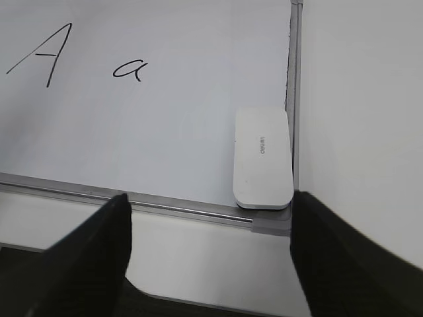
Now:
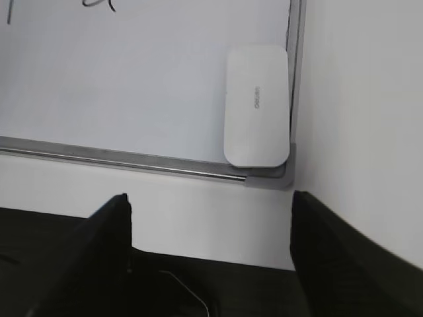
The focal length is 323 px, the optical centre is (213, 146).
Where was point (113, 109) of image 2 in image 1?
[131, 156]
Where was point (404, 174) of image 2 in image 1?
[401, 222]
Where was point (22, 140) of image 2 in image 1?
[44, 181]
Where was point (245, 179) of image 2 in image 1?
[252, 221]
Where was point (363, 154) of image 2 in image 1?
[361, 203]
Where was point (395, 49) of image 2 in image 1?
[379, 118]
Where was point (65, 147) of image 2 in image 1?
[83, 187]
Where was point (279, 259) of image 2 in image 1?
[287, 303]
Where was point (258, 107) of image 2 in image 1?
[263, 152]
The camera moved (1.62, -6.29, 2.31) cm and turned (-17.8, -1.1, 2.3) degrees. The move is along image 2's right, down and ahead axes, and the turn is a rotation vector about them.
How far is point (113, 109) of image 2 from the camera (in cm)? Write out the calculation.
Match in image 1: (131, 156)
Lens distortion: small
With the camera's turn undone = (131, 156) rotated by (17.8, 1.1, -2.3) degrees = (133, 57)
Shift in y = 57 − 109 = -52 px
Pixels from centre = 57 − 146 = -89 px
Depth = (focal length × move down − pixels from centre × move ahead) / shift = (323 × (-6.29) − (-89) × 2.31) / (-52) = (-2031.67 − (-205.59)) / (-52) = -1826.08 / (-52) = 35.1 cm
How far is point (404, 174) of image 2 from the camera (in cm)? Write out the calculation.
Match in image 1: (401, 222)
Lens distortion: small
With the camera's turn undone = (401, 222) rotated by (17.8, 1.1, -2.3) degrees = (406, 113)
Shift in y = 113 − 174 = -61 px
Pixels from centre = 113 − 146 = -33 px
Depth = (focal length × move down − pixels from centre × move ahead) / shift = (323 × (-6.29) − (-33) × 2.31) / (-61) = (-2031.67 − (-76.23)) / (-61) = -1955.44 / (-61) = 32.1 cm
